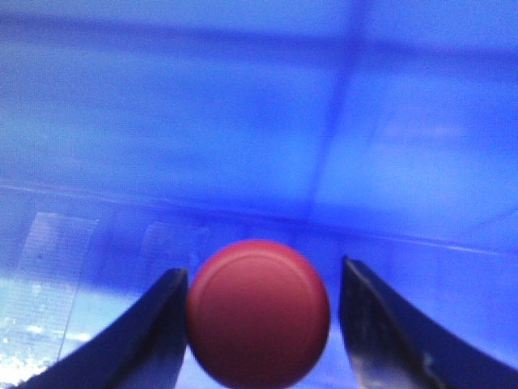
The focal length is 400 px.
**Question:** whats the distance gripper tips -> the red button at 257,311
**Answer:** 0.6 inches.

